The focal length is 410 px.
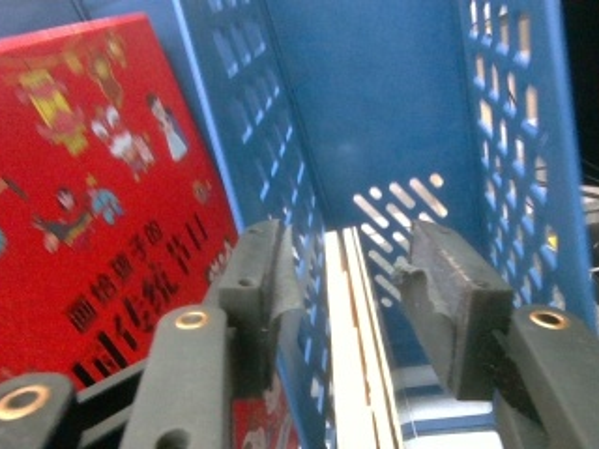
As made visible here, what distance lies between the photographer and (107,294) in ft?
0.439

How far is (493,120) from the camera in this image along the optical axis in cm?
15.4

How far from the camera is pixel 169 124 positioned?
0.184m

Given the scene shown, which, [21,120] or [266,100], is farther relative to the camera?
[266,100]

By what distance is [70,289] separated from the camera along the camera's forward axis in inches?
4.76

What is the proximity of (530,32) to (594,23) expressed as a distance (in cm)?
129.6

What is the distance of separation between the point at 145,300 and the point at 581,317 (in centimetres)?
13.5

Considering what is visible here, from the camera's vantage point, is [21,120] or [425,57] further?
[425,57]

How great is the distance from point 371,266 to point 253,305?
0.185 m

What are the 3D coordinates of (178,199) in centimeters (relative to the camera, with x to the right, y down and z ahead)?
(-5.3, -1.1, 18.1)

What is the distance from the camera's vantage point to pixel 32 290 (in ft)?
0.361

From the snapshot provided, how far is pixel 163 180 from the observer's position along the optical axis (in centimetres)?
17.3

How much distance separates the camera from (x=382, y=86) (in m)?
0.195

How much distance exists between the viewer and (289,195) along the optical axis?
16.2 centimetres

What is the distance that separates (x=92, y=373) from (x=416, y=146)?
17.1 centimetres

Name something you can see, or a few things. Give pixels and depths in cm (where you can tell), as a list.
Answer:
- red picture book (53, 188): 12.1 cm
- thin pale book (362, 373)
- rack (380, 92): 19.7 cm

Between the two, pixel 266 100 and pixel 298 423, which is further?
pixel 266 100

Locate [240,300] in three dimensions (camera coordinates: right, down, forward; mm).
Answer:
(-10, 13, 70)
